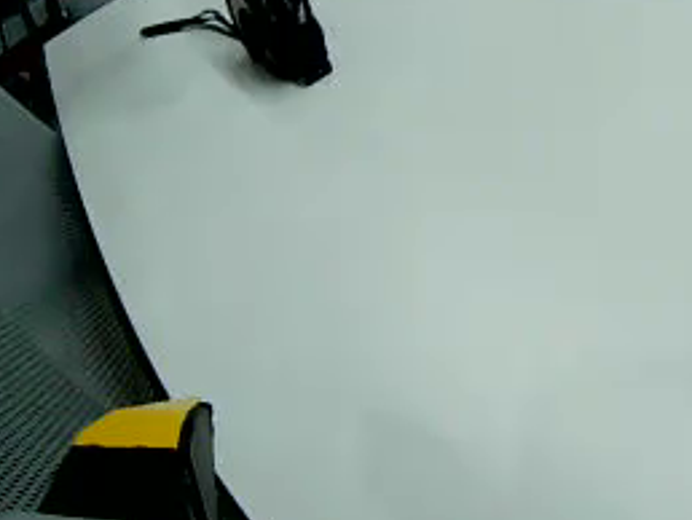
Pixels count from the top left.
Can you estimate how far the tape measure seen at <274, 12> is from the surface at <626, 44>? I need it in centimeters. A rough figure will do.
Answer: My estimate is 25 centimeters.
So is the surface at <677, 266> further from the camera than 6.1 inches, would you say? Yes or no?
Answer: Yes
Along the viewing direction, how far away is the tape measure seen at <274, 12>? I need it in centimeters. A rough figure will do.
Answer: I'd estimate 37 centimeters.
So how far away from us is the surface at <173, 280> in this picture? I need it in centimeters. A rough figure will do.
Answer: I'd estimate 31 centimeters.
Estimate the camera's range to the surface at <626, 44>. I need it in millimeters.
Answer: I'd estimate 343 millimeters.
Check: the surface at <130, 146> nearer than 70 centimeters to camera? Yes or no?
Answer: Yes
